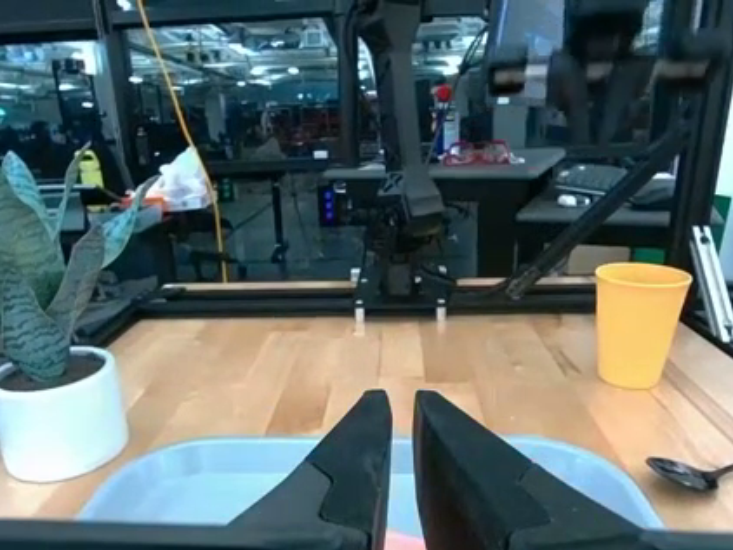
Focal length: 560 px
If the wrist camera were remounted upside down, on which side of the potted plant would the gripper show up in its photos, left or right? Left
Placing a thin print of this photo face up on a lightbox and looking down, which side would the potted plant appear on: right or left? Left
